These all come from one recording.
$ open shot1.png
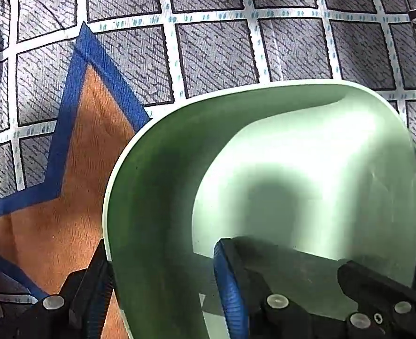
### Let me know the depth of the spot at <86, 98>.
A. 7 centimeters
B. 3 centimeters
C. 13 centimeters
C.

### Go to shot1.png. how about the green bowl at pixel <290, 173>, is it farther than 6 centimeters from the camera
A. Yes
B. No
A.

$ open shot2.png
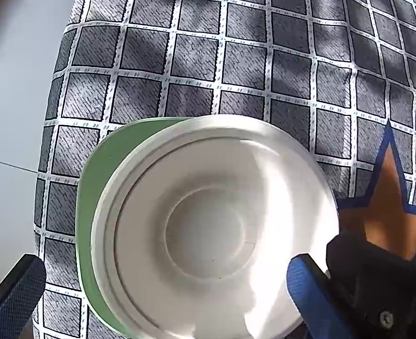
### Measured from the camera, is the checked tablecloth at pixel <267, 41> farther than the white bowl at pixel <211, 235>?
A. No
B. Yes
B.

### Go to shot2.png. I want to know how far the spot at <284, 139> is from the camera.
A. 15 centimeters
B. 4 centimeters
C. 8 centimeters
A.

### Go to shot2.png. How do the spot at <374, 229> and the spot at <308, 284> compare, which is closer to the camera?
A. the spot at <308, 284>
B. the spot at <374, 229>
A.

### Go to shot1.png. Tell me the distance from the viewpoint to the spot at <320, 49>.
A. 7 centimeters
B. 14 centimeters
B.

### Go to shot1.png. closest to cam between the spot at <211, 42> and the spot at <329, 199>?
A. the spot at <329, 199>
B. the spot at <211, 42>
A.

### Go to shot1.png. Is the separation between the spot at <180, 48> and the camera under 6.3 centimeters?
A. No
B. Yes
A.

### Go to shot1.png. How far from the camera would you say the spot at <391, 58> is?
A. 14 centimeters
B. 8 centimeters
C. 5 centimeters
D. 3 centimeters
A.

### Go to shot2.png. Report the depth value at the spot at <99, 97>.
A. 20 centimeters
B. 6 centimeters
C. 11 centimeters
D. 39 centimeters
A.

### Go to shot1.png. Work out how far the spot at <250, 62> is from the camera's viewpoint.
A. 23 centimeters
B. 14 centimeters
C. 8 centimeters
B.

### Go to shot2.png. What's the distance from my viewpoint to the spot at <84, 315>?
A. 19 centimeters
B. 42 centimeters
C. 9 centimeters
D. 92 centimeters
A.

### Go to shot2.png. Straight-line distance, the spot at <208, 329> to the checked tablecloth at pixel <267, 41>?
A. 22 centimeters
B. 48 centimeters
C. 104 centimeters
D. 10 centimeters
A.

